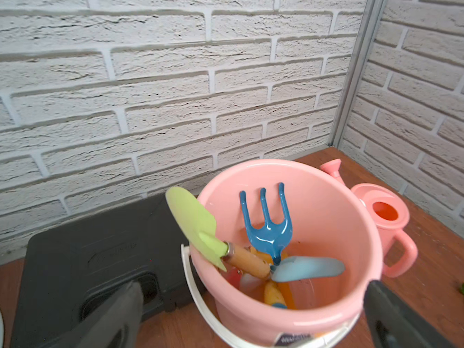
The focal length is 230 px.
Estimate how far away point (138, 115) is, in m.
0.432
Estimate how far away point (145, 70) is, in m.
0.400
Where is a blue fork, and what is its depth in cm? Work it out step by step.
Location: (269, 238)
Edge pixels: (246, 230), (291, 221)
Apparent size = √((291 − 246)² + (230 − 221)²) = 46 px
Real size ≈ 7.2 cm
Depth = focal length × real size ÷ apparent size = 230 × 7.2 ÷ 46 = 36.0 cm
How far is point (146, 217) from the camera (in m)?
0.404
